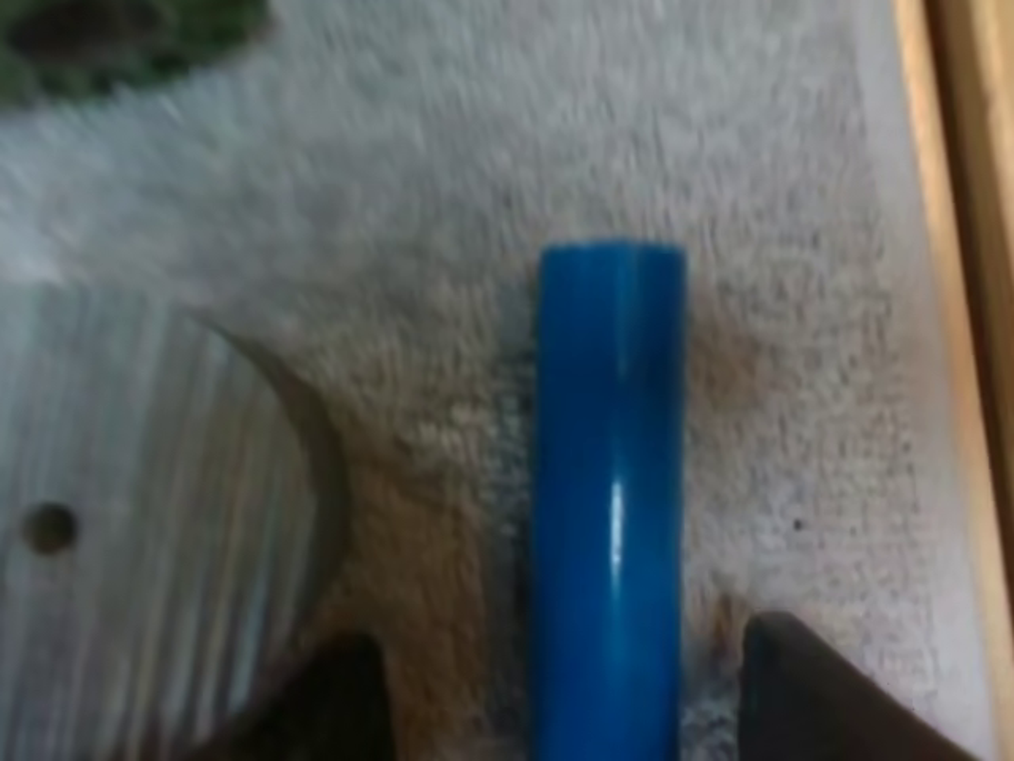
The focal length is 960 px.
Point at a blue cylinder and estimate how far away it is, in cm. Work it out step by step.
Location: (607, 514)
Opposite edges: (535, 500), (680, 502)
Span in the image = √((680 − 535)² + (502 − 500)²) = 145 px
Real span ≈ 1.6 cm
Depth = focal length × real span ÷ span in the image = 960 × 1.6 ÷ 145 = 10.6 cm
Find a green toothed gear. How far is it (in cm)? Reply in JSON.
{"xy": [68, 48], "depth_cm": 10.5}
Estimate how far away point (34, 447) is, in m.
0.095
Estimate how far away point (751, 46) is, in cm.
12.4
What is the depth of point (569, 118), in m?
0.122
